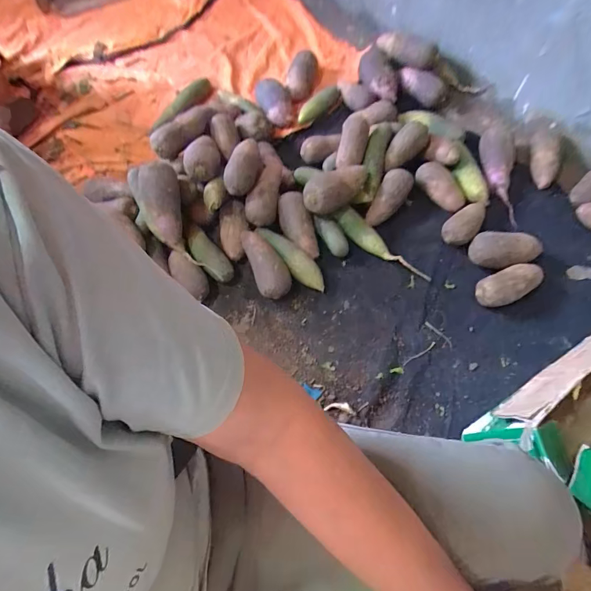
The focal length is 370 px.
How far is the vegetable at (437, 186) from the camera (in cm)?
90.3
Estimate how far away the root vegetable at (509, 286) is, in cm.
79.2
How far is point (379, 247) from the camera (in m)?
0.823
